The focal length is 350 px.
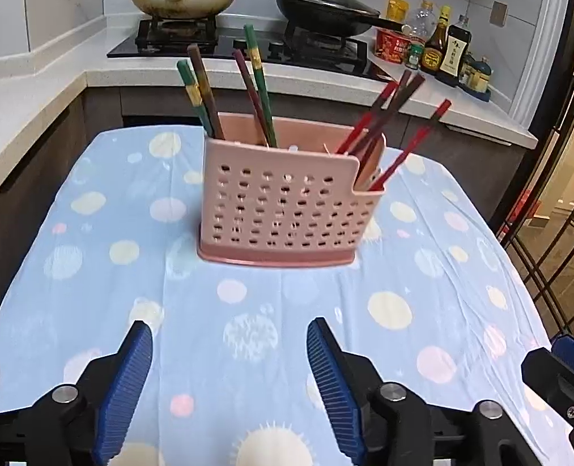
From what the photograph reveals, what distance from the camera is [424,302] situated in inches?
15.35

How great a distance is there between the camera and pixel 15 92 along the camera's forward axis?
1.640 ft

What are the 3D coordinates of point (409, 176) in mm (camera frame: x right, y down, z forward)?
(227, -101, 605)

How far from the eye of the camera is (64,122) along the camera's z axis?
0.56 meters

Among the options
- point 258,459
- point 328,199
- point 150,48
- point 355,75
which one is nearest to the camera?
point 258,459

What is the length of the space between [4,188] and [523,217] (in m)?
1.41

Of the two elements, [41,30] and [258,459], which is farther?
[41,30]

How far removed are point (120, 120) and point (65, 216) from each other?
1.471 ft

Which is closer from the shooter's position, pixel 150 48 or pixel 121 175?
pixel 121 175

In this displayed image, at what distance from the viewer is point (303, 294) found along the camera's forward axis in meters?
0.36

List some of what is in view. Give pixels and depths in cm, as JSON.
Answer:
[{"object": "pink perforated utensil holder", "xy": [283, 218], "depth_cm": 34.0}, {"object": "blue dotted tablecloth", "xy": [203, 319], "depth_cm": 31.3}]

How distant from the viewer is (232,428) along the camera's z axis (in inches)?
9.63

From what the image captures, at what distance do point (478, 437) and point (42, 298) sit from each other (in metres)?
0.36

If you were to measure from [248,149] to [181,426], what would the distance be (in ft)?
0.76

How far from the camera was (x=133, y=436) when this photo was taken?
21.8 centimetres

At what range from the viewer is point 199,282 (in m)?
0.34

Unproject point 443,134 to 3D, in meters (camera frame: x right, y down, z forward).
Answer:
(0.443, -0.268, 0.876)

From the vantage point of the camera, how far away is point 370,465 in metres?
0.07
